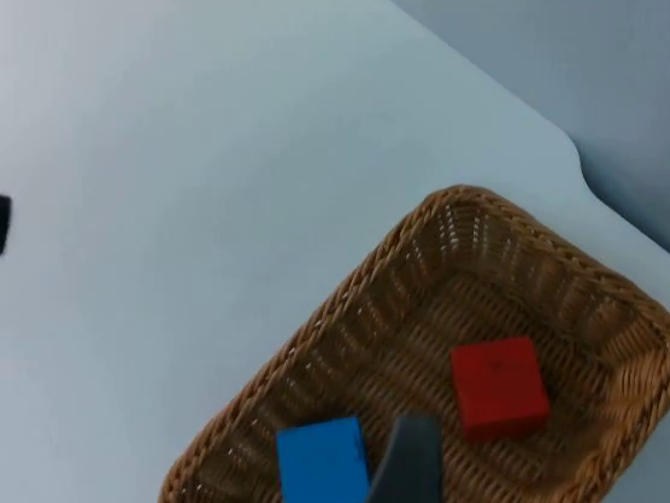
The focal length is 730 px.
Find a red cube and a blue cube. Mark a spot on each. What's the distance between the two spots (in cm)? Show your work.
Red cube: pixel (500, 386), depth ~ 43.3 cm
Blue cube: pixel (322, 472), depth ~ 41.8 cm
Difference in the image plane ~ 11.3 cm
Depth difference = 43.3 - 41.8 = 1.5 cm
Distance = sqrt(difference in the image plane**2 + depth difference**2) = sqrt(11.3**2 + 1.5**2) = 11.4 cm
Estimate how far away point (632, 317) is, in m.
0.453
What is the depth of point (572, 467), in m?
0.435
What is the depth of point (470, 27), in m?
0.581
